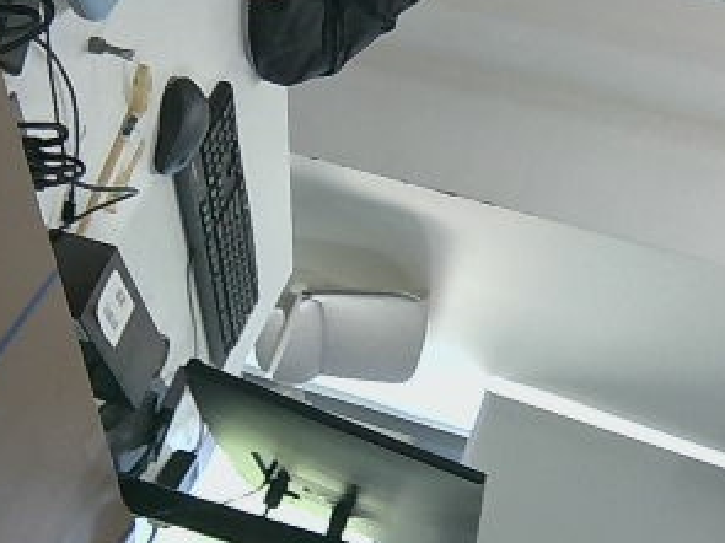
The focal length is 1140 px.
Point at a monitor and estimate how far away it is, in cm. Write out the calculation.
Position in the image: (387, 490)
Opposite edges: (205, 424), (478, 530)
Apparent span = √((478 - 205)² + (530 - 424)²) = 293 px
Actual span ≈ 31.4 cm
Depth = focal length · actual span / apparent span = 1140 · 31.4 / 293 = 122.2 cm
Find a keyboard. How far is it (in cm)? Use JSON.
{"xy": [210, 185], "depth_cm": 141.8}
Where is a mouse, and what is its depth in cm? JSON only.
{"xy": [183, 104], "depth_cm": 122.8}
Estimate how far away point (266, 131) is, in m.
1.629
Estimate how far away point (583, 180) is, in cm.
249.2
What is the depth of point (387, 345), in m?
2.741
